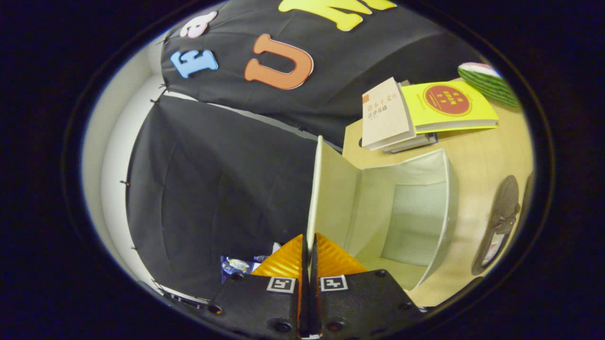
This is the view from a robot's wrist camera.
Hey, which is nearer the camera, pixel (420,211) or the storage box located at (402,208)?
Pixel (420,211).
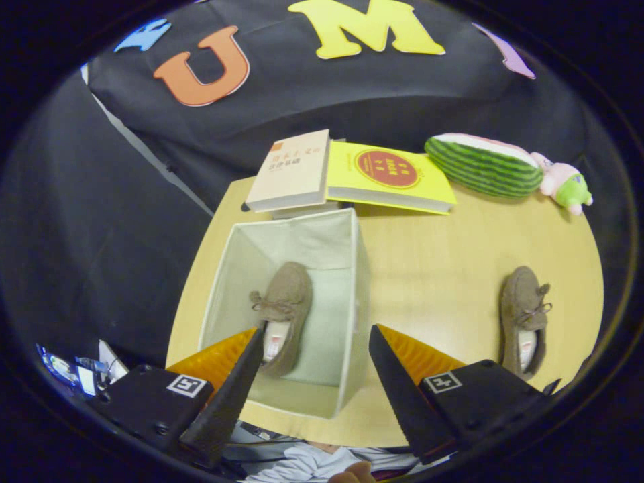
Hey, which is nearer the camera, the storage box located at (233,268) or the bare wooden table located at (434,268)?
The storage box.
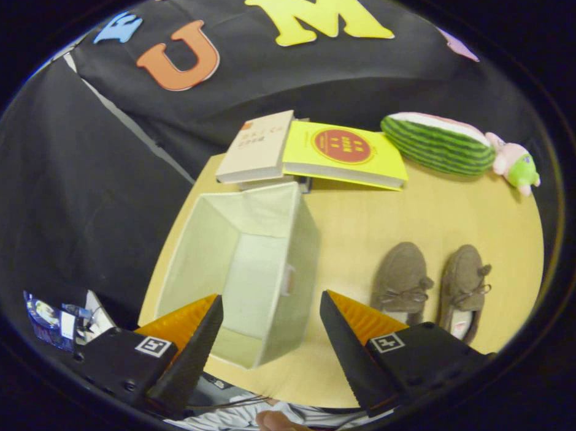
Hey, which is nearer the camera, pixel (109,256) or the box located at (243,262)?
The box located at (243,262).
